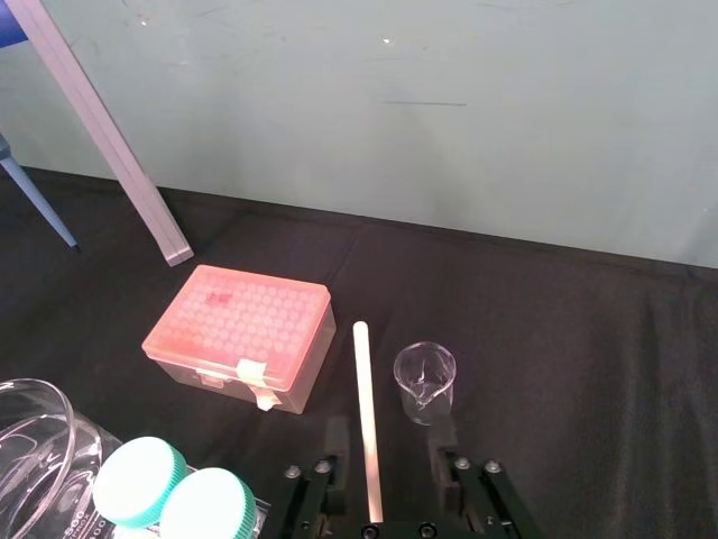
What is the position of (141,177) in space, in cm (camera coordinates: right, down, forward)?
(-19.9, -8.9, 39.5)

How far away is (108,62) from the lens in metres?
0.78

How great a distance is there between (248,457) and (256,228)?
242mm

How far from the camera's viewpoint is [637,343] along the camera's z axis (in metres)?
0.33

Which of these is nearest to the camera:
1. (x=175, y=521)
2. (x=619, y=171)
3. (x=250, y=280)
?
(x=175, y=521)

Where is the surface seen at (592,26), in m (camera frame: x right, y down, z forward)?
(0.263, -0.287, 0.501)

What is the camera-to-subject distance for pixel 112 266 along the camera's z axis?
18.03 inches

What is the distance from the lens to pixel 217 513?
168 millimetres

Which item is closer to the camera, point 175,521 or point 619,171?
point 175,521

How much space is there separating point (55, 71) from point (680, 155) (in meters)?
0.69

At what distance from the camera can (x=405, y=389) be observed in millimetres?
274

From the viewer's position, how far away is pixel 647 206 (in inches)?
25.31

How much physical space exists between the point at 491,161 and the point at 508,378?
0.44 m

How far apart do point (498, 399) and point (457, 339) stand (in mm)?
56

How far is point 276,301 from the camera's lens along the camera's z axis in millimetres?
329

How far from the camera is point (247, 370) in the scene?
0.953 ft

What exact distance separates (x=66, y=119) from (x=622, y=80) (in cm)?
104.8

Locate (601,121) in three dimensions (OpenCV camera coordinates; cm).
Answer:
(31.4, -20.4, 57.7)

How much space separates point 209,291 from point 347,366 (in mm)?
122

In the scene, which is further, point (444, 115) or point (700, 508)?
point (444, 115)

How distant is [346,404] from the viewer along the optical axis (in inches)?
12.83

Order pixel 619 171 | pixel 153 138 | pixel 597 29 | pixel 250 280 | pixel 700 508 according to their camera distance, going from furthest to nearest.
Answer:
pixel 153 138 > pixel 619 171 > pixel 597 29 > pixel 250 280 > pixel 700 508

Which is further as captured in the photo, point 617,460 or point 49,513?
point 617,460
